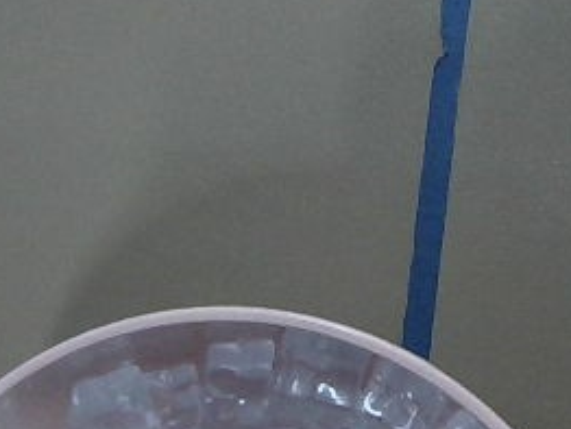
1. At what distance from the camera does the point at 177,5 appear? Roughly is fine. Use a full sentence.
The camera sees the point at 177,5 at a depth of 14 in.
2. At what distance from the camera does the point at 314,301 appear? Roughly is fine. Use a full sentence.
The camera sees the point at 314,301 at a depth of 14 in.
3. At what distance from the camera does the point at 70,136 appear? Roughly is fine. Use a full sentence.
The camera sees the point at 70,136 at a depth of 15 in.
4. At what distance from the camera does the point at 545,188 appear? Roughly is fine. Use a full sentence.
The camera sees the point at 545,188 at a depth of 13 in.
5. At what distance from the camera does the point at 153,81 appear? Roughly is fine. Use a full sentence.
The camera sees the point at 153,81 at a depth of 14 in.
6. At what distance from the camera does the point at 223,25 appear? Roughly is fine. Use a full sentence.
The camera sees the point at 223,25 at a depth of 14 in.
